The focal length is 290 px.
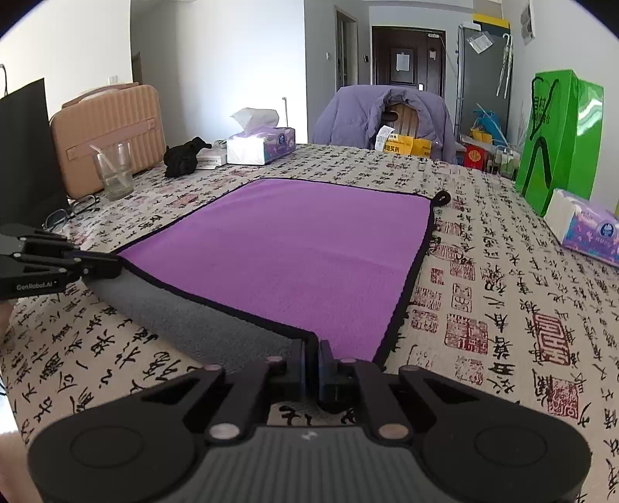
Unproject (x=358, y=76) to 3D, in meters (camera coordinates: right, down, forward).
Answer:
(0.706, -3.002, 3.452)

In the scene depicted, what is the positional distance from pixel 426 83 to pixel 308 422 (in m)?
4.971

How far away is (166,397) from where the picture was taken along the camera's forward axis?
0.067 meters

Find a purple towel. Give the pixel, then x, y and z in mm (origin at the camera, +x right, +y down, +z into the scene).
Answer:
(302,255), at (-8, -22, 265)

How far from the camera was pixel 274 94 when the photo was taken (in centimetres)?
254.4

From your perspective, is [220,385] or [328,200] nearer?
[220,385]

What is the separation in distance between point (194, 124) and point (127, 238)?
3700 mm

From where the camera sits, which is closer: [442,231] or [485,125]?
[442,231]

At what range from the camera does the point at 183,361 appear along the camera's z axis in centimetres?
16.8

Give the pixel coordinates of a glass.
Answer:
(114,174)

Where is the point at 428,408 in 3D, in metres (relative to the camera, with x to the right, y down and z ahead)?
(0.029, 0.032, 0.062)

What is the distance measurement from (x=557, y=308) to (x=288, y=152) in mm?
595

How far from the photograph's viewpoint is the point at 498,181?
503mm

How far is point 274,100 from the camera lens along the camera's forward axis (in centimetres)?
258.5

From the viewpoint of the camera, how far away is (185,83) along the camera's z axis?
111.35 inches

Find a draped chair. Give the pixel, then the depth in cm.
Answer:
[387,117], 93.7 cm

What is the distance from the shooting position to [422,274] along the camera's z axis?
0.244m

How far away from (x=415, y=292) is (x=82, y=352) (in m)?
0.280

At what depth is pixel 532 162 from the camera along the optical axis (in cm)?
39.3

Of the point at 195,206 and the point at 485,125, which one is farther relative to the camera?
the point at 485,125
